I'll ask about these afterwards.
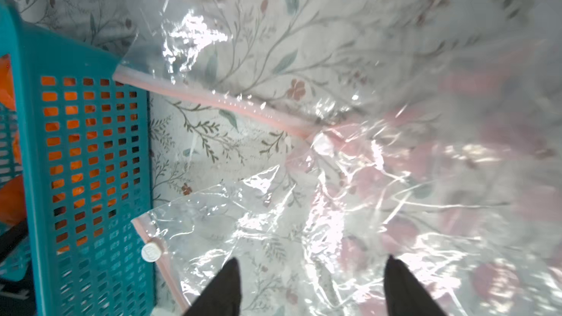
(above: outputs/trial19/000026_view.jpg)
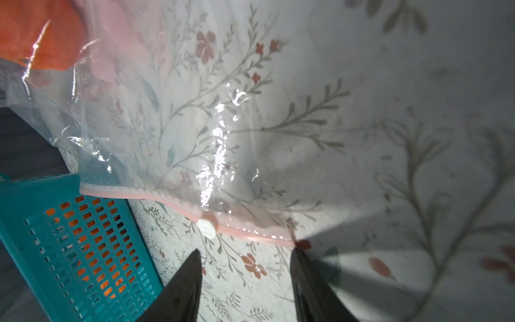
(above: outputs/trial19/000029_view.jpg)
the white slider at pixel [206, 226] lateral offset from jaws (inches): 1.4 left
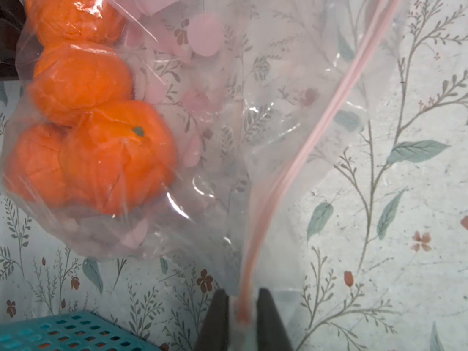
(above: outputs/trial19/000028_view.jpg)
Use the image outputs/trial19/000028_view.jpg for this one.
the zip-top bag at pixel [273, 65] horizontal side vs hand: right
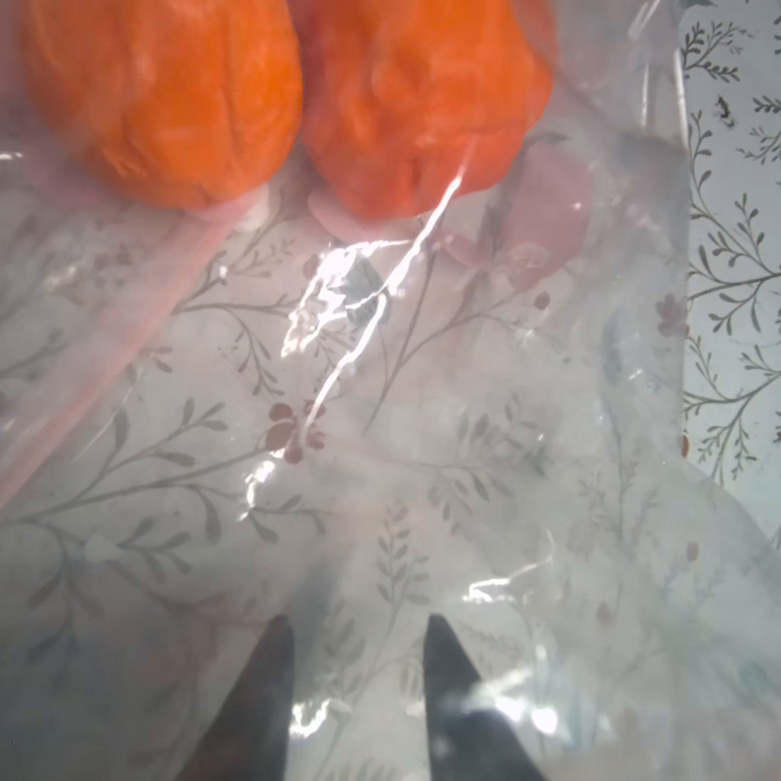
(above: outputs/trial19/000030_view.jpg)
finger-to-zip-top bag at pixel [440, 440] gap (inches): 2.6
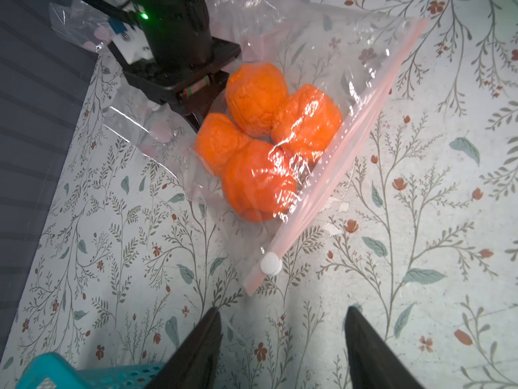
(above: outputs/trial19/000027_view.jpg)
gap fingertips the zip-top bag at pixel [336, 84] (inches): 9.4
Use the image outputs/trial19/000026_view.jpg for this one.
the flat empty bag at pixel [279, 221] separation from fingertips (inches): 5.2
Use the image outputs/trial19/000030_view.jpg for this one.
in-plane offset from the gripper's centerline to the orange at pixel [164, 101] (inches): 1.5 left, then 3.8 up
